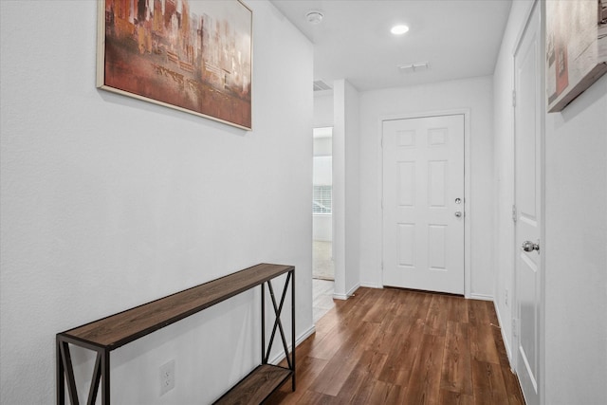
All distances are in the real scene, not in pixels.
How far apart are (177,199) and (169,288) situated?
400mm

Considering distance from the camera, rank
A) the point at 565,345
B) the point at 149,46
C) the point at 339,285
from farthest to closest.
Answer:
the point at 339,285 > the point at 149,46 > the point at 565,345

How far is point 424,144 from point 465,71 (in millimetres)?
864

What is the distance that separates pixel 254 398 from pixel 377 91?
3678 millimetres

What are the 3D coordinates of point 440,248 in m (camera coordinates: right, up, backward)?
(1.57, -0.52, -4.16)

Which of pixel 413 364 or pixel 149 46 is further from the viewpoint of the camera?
pixel 413 364

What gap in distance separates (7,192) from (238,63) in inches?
52.3

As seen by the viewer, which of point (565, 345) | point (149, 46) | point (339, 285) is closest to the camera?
point (565, 345)

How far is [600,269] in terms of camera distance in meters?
0.90

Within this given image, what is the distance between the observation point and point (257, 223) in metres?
2.26

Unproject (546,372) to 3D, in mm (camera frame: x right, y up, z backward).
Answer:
(1007, -703, -1499)

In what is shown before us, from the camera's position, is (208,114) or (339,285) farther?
(339,285)

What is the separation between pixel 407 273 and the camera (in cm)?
431

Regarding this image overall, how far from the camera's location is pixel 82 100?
124cm

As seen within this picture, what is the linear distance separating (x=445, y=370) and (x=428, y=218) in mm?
2126

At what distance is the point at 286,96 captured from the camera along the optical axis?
2.61 m

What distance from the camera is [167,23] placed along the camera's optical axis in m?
1.55

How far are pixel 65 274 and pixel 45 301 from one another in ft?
0.31

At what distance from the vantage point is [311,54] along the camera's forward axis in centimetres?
301

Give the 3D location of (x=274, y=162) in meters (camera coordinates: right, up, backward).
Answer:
(-0.20, 0.27, -2.46)

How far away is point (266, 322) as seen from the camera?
7.67 feet

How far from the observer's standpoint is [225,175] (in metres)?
1.97

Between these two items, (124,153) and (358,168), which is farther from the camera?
(358,168)
